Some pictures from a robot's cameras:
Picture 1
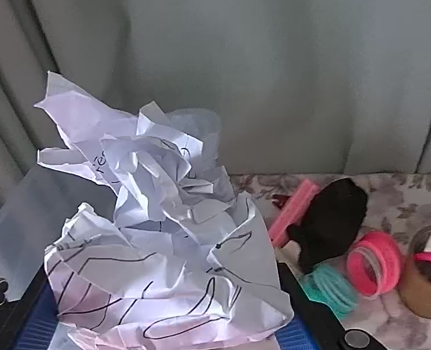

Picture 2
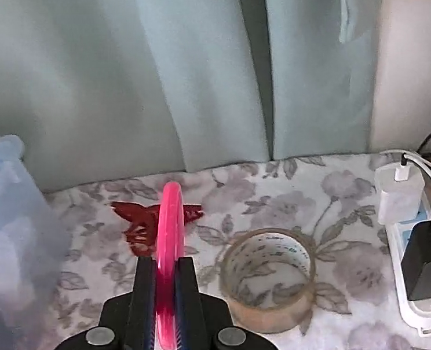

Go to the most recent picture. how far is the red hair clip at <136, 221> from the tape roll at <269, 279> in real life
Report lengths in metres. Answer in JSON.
{"value_m": 0.169}
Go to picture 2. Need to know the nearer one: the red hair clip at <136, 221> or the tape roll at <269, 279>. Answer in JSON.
{"value": "tape roll"}
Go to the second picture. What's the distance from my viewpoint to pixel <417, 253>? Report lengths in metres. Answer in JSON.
{"value_m": 0.243}
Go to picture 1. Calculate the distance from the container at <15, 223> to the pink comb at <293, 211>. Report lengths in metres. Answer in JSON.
{"value_m": 0.305}
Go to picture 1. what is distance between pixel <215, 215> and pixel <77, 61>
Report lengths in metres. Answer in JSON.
{"value_m": 0.383}
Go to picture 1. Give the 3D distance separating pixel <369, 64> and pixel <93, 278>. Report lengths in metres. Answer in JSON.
{"value_m": 0.355}
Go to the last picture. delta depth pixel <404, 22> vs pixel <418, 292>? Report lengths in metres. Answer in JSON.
{"value_m": 0.062}
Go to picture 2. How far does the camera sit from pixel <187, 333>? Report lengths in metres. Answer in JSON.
{"value_m": 0.083}
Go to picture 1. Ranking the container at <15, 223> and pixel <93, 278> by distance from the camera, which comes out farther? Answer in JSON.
{"value": "container at <15, 223>"}
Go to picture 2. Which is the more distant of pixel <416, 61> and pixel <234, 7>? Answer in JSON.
{"value": "pixel <416, 61>"}
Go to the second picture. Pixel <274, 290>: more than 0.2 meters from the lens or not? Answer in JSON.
{"value": true}
